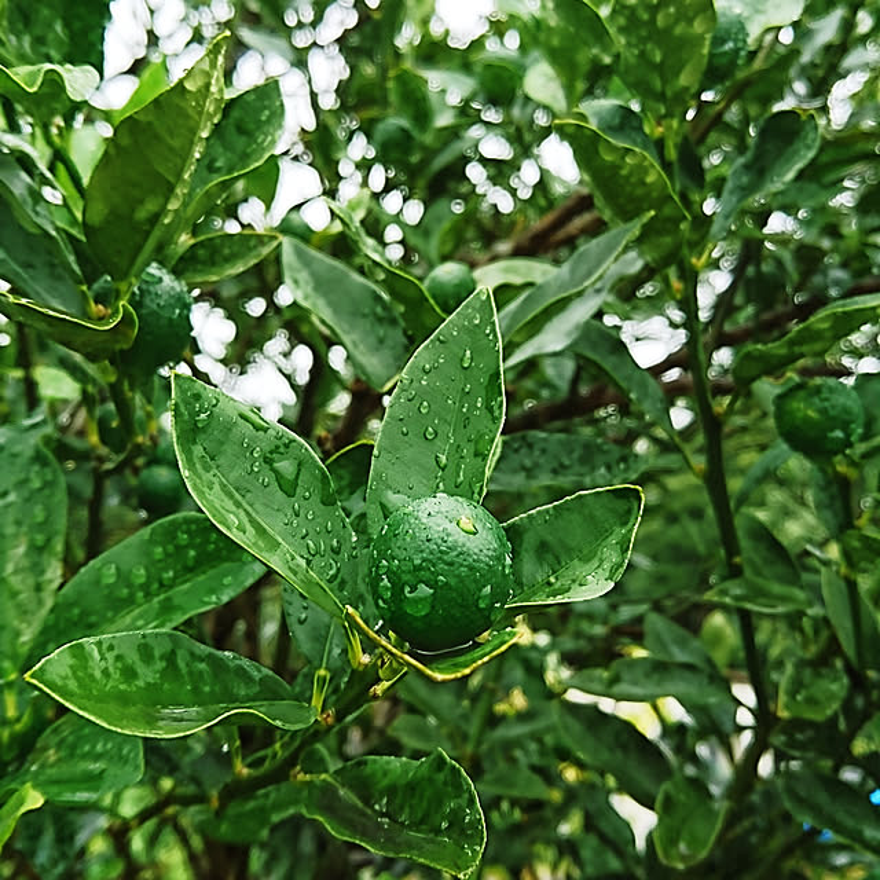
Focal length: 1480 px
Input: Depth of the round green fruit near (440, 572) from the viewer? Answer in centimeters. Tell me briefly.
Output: 30.5cm, roughly.
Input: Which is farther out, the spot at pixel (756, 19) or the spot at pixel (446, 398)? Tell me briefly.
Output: The spot at pixel (756, 19) is further.
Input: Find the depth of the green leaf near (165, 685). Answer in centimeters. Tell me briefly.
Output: Its depth is about 32.6cm.
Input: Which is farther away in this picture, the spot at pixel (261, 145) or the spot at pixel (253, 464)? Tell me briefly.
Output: The spot at pixel (261, 145) is the more distant one.
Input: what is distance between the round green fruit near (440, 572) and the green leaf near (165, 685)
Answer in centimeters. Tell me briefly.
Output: That's roughly 6.9cm.
